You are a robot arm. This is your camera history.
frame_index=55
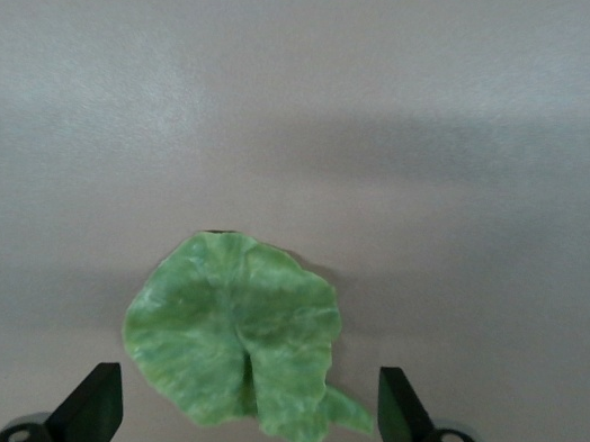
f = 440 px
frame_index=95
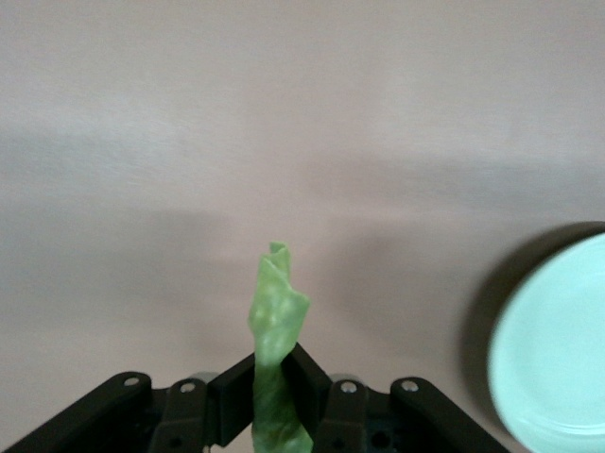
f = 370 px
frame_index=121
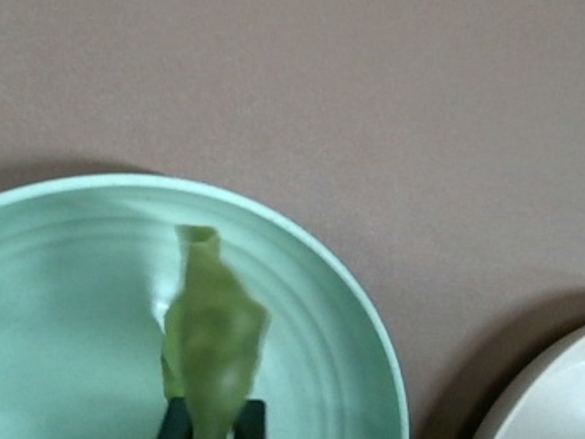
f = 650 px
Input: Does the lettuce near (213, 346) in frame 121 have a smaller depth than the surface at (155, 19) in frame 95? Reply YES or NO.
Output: YES.
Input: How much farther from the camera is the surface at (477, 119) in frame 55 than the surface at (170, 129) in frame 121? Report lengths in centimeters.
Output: 3.2 centimeters.
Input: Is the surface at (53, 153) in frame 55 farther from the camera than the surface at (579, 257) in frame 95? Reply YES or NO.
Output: NO.
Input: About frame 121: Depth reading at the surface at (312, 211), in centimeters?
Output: 22.2 centimeters.
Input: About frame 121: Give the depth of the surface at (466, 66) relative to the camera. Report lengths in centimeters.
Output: 24.4 centimeters.
